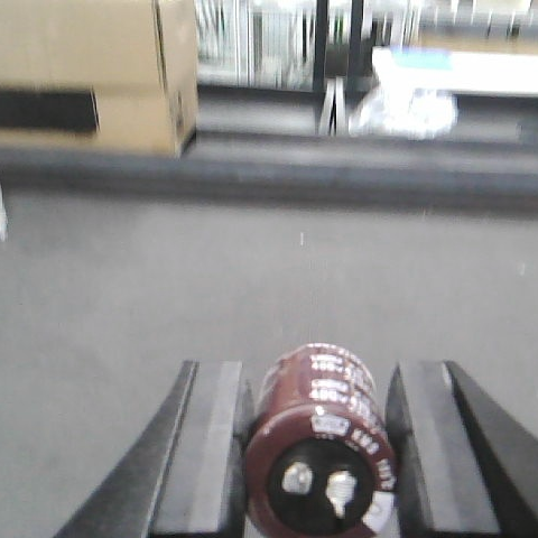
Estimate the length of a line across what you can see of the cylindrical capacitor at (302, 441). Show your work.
Actual size: about 2.5 cm
Edge pixels: (250, 441), (387, 441)
Size in pixels = 387 - 250 = 137 px
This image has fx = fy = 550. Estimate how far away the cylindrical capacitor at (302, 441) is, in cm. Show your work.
Depth = focal length * actual size / size in pixels = 550 * 2.5 / 137 = 10.0 cm
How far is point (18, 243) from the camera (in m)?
0.749
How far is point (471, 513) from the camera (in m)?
0.076
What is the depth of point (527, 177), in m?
0.843
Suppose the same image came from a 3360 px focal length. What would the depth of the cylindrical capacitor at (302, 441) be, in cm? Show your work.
Depth = focal length * actual size / size in pixels = 3360 * 2.5 / 137 = 61.3 cm
